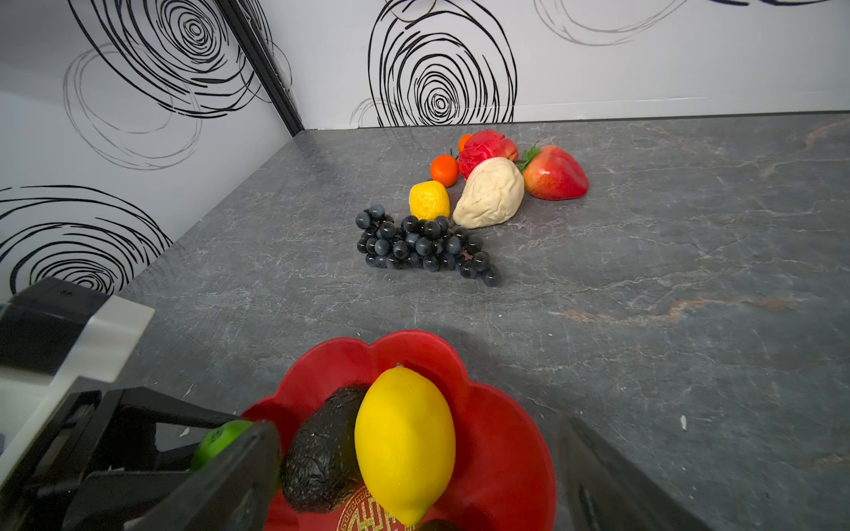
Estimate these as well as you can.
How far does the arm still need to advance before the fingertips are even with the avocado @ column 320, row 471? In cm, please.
about 5.5 centimetres
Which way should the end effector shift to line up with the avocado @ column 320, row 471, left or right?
left
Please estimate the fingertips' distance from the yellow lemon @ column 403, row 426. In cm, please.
about 10.3 centimetres
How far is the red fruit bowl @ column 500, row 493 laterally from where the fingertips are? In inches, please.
right: 2.1 inches
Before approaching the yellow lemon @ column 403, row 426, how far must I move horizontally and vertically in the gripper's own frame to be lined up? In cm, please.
left: 0.9 centimetres / down: 8.2 centimetres
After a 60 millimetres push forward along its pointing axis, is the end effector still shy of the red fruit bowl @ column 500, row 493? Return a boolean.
false
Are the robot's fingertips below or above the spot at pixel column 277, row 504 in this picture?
above
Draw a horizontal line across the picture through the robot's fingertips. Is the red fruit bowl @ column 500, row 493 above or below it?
below
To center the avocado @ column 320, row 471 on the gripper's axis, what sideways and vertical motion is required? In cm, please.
left: 6.4 centimetres / down: 11.2 centimetres
